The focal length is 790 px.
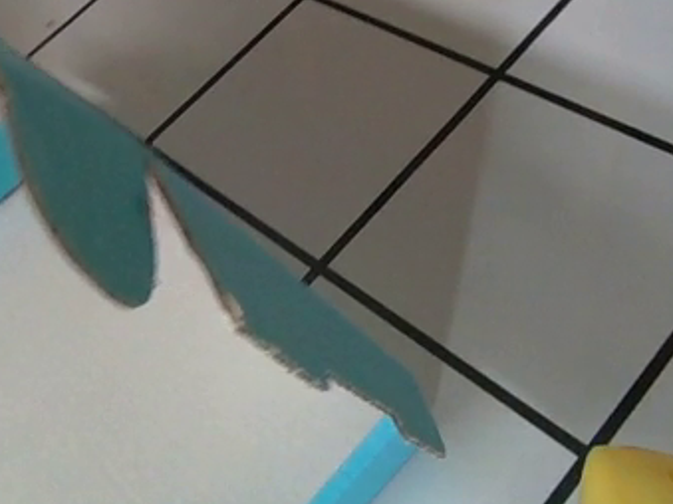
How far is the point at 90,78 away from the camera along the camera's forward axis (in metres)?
0.345

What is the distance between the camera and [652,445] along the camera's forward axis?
21.7 centimetres

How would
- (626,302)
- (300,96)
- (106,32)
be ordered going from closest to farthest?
(626,302)
(300,96)
(106,32)

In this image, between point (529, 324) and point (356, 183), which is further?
point (356, 183)

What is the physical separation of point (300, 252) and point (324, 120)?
5.9 centimetres

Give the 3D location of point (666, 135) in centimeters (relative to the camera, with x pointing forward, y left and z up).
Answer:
(26.5, -10.7, 3.8)

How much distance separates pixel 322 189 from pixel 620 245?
0.327 feet

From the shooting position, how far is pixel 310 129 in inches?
11.78

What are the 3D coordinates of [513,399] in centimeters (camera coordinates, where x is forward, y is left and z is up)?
(23.0, -4.9, -4.1)

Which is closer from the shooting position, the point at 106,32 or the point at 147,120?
the point at 147,120

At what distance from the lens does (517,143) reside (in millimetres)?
276

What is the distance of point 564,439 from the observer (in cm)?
22.2

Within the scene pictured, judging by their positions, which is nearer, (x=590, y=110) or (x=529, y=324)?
(x=529, y=324)

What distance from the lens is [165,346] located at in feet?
0.863

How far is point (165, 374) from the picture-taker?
0.845ft

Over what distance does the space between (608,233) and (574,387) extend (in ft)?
0.171

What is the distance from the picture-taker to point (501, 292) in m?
0.248

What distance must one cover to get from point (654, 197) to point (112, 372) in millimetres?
184

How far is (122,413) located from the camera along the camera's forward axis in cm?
25.3

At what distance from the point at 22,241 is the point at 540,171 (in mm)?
196

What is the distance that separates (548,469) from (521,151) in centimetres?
10.7

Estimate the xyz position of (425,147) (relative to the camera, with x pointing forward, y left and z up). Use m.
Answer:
(0.283, -0.031, 0.037)

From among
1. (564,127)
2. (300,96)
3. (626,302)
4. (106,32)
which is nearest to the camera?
(626,302)
